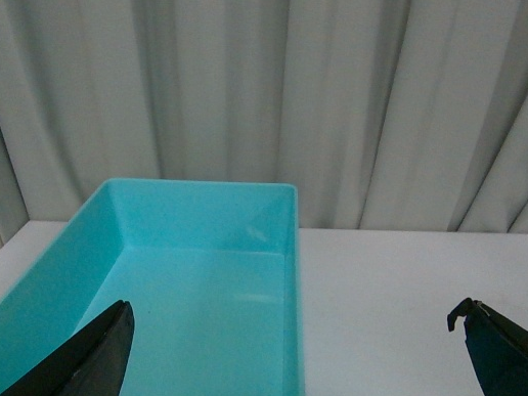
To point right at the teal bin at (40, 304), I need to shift 203 mm left and 183 mm down.
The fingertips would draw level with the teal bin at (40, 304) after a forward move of 203 mm.
